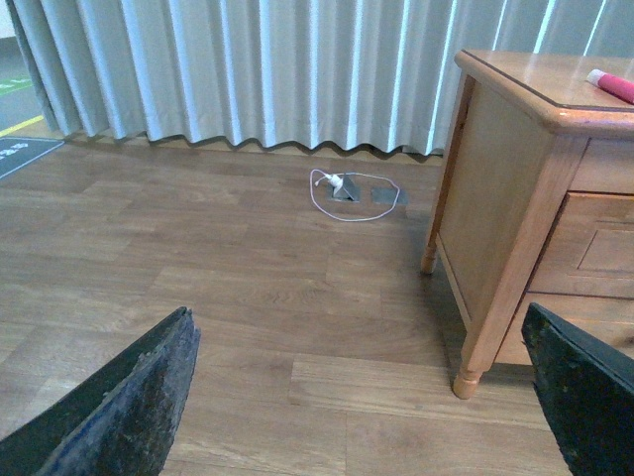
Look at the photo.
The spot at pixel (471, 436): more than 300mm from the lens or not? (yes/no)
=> yes
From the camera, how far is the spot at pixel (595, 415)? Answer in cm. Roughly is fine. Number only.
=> 7
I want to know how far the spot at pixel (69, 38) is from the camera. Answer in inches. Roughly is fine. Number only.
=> 59
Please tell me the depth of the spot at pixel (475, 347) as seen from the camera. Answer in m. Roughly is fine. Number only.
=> 0.62
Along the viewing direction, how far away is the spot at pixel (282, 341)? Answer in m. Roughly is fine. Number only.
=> 0.82
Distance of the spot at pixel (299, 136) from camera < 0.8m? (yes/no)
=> no
